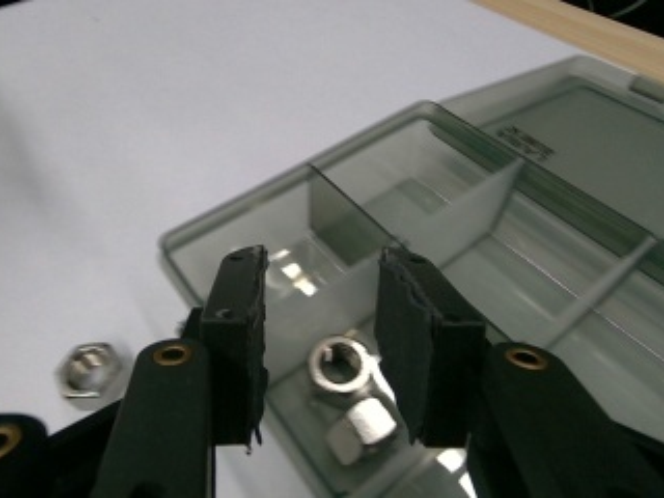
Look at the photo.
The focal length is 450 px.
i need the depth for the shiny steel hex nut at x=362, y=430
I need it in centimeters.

13.5 cm

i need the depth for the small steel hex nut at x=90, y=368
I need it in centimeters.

16.4 cm

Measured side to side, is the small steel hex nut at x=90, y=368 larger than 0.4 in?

Yes

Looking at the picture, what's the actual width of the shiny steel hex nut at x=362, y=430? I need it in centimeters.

1.5 cm

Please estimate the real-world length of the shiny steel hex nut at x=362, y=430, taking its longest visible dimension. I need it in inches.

0.8 in

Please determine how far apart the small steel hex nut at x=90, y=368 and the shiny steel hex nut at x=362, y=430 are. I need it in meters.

0.099 m

